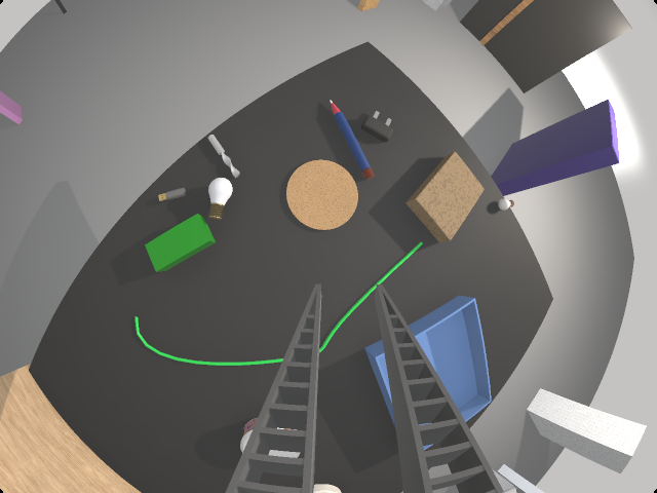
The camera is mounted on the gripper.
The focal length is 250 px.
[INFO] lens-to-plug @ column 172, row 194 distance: 0.28 metres
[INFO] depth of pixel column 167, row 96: 0.93 metres
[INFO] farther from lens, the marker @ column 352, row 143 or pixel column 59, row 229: Pixel column 59, row 229
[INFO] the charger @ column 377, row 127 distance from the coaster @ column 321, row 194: 0.13 metres
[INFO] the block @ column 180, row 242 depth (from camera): 0.26 metres
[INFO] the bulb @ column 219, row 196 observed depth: 0.28 metres
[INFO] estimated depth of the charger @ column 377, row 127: 0.34 metres
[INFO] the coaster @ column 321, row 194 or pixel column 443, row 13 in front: The coaster @ column 321, row 194
